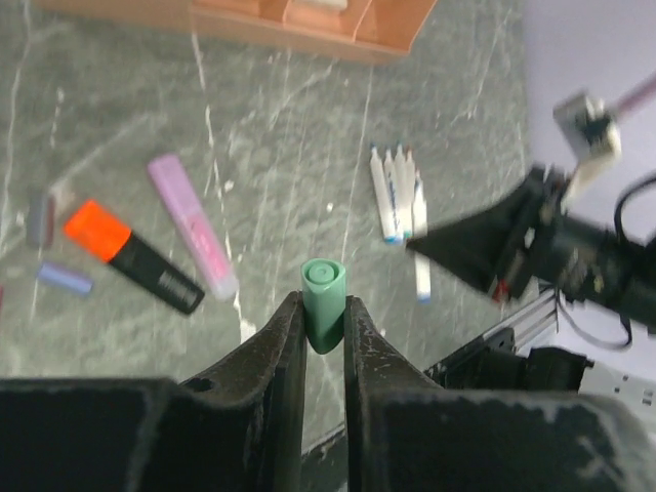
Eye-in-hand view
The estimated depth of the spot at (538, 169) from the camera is 12.8 in.
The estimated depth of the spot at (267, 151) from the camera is 15.5 in.
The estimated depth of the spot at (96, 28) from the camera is 11.8 in.
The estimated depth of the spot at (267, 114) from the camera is 15.4 in.
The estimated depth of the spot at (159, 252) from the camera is 12.7 in.
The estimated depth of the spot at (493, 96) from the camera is 26.0 in.
